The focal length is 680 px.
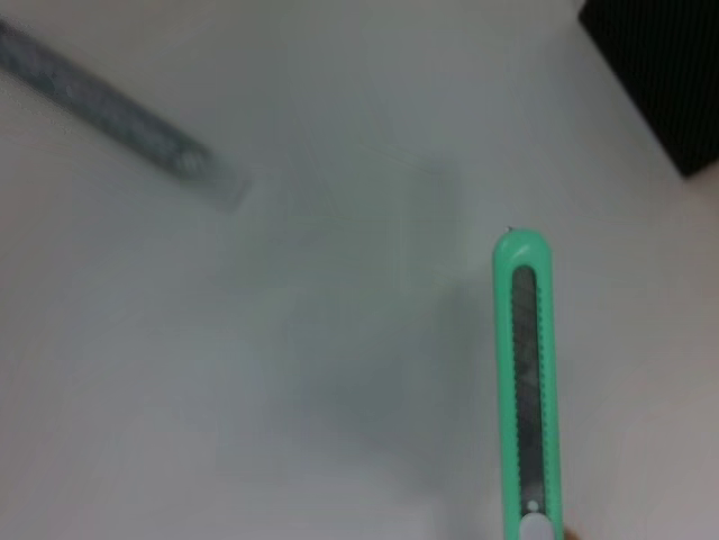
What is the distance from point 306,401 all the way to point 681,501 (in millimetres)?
130

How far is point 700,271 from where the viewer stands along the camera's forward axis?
24.1 cm

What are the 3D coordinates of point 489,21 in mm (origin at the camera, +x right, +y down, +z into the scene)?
(45, -91, 250)

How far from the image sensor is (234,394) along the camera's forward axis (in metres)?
0.231

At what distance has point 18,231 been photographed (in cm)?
23.7

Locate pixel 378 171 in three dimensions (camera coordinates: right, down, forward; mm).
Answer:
(4, -36, 243)

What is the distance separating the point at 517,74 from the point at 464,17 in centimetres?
2.9

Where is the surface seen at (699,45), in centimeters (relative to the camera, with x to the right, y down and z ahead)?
(9.7, -6.6, 20.1)

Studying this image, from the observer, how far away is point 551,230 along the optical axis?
24.1cm

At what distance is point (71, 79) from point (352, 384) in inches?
5.63

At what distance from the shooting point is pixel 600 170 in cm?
24.5

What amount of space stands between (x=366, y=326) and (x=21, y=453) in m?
0.121

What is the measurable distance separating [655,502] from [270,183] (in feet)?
0.558

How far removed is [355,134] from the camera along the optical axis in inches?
9.61

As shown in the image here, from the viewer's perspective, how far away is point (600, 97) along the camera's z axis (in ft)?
0.813

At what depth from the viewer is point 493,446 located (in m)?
0.231

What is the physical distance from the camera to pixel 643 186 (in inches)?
9.62

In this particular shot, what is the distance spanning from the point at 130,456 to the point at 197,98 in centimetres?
12.5
